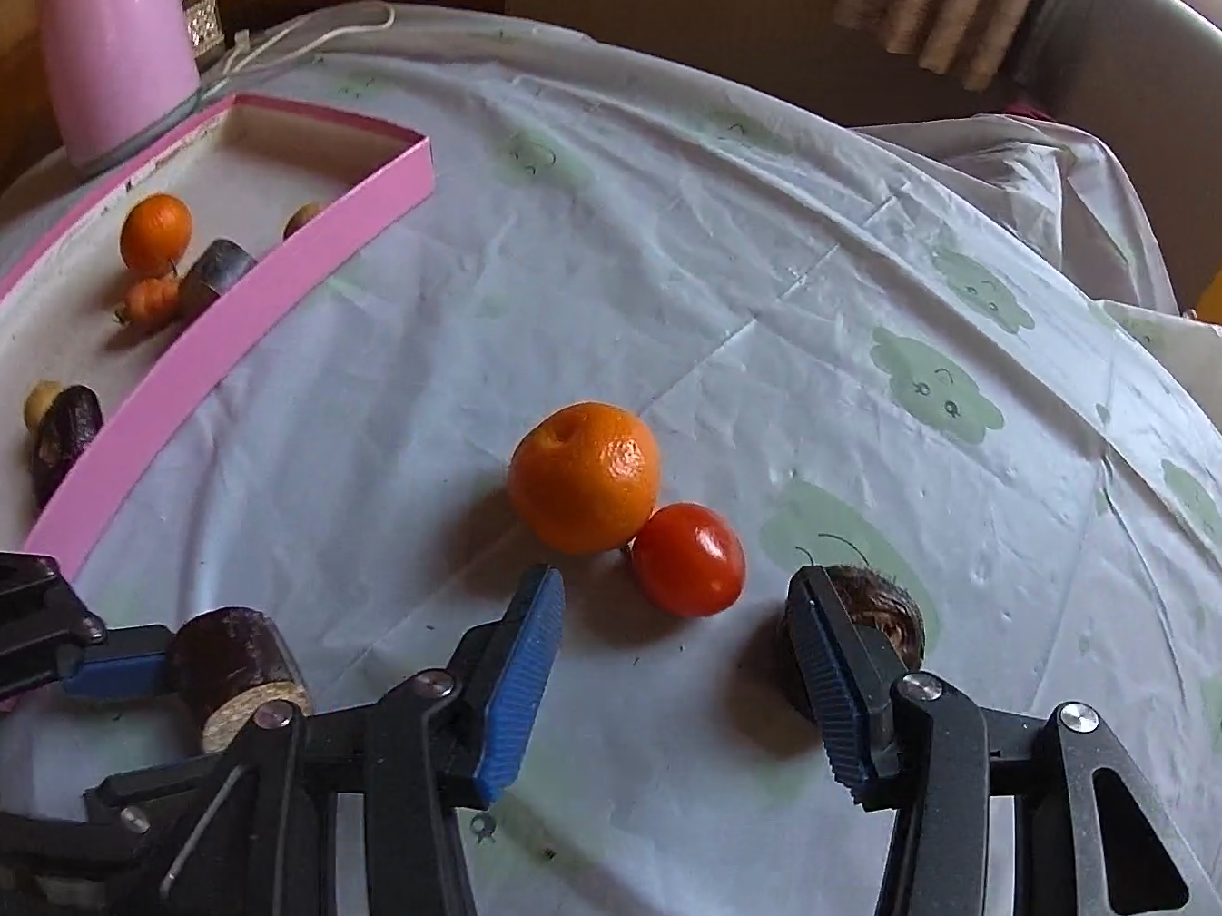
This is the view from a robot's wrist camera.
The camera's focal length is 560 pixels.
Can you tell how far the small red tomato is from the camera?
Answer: Looks like 0.136m.
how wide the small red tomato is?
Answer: I'd estimate 0.028m.
